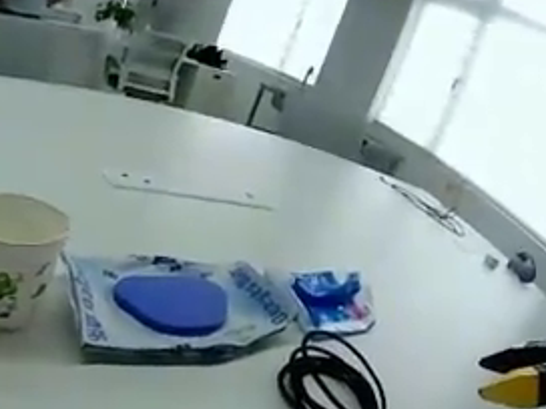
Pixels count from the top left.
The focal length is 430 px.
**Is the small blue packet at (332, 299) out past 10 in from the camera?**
Yes.

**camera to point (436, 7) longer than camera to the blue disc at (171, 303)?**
Yes.

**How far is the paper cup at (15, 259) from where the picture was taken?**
About 21.8 cm.

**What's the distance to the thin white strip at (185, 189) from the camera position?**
Around 62.9 cm.

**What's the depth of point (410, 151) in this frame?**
Approximately 290.6 cm.

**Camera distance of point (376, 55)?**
About 313.5 cm.

